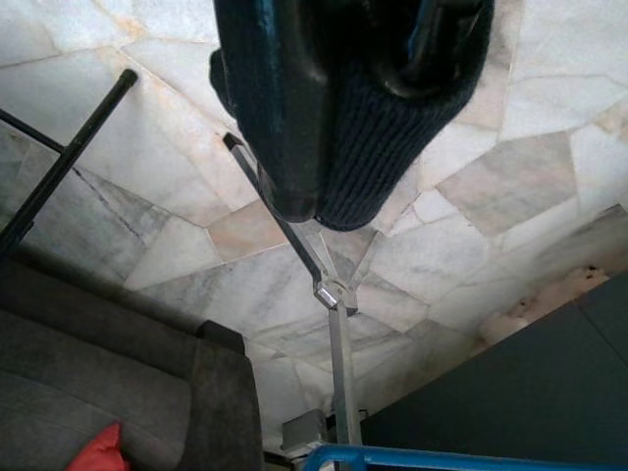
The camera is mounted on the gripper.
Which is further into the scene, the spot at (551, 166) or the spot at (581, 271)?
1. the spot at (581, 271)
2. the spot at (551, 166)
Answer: 1
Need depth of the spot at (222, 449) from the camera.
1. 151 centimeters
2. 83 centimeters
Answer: 2
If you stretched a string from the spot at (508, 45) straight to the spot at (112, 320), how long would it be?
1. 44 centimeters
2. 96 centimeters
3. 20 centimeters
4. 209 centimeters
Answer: 2
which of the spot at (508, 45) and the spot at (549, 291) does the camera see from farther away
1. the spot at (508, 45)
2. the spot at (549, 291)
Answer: 2
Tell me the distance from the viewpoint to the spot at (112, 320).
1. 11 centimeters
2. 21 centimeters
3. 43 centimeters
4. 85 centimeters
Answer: 4
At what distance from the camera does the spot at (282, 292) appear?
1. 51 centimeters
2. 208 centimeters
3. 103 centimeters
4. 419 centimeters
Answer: 3
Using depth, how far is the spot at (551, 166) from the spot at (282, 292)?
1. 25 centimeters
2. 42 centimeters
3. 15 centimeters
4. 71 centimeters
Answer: 4
